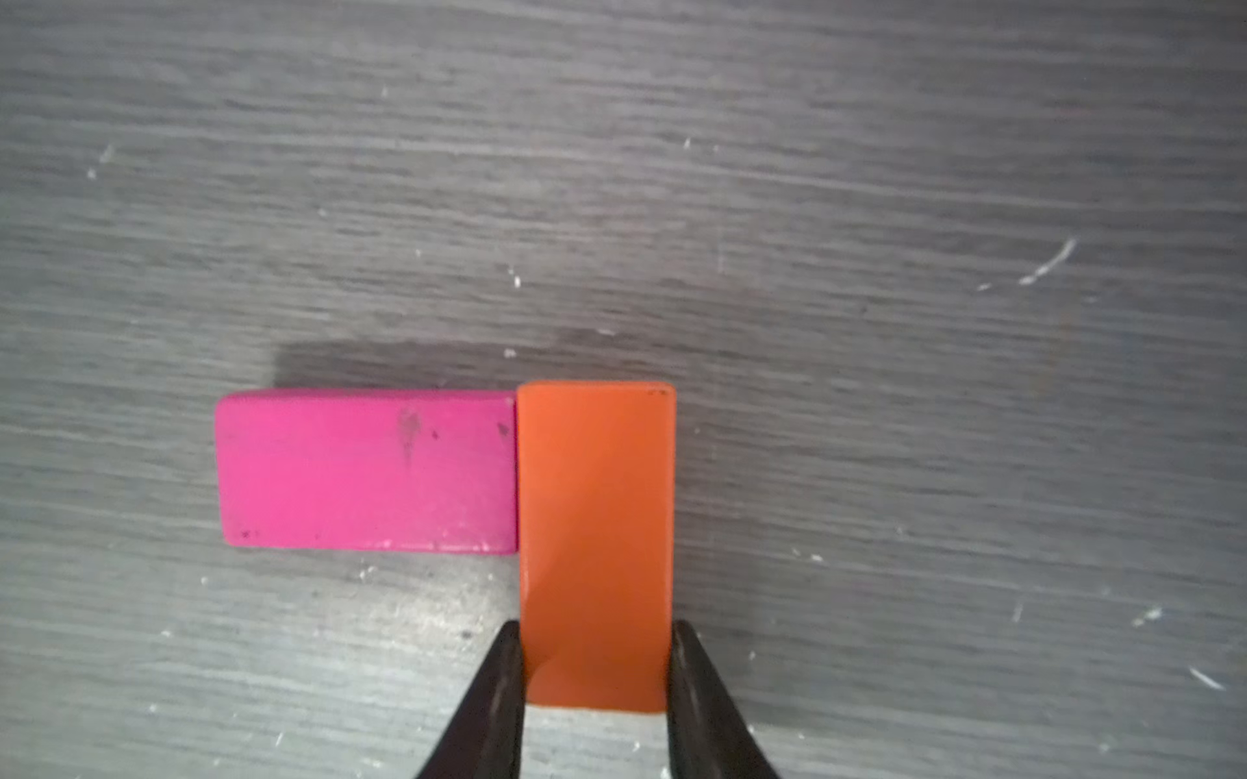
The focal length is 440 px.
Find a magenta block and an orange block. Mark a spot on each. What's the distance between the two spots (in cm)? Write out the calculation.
Magenta block: at (344, 469), depth: about 8.3 cm
Orange block: at (608, 672), depth: about 7.9 cm
Offset in the image plane: about 6.0 cm
Depth offset = 8.3 - 7.9 = 0.4 cm
Total distance = sqrt(offset in the image plane^2 + depth offset^2) = sqrt(6.0^2 + 0.4^2) = 6.0 cm
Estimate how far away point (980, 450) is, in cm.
9.0
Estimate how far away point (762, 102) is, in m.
0.086
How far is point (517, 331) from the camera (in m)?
0.094
